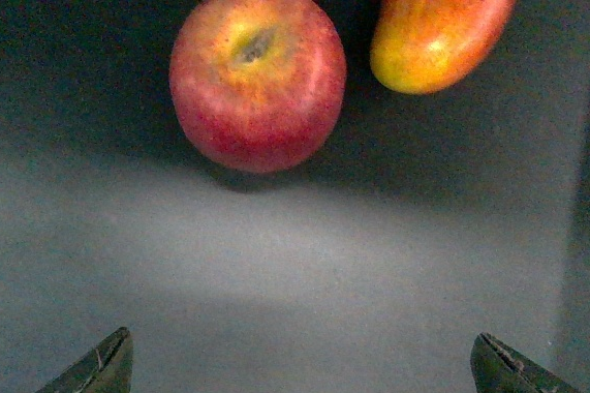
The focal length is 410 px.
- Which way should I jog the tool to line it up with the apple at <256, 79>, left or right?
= left
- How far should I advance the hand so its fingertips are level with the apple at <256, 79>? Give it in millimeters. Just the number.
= 92
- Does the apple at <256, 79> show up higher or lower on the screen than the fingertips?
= higher
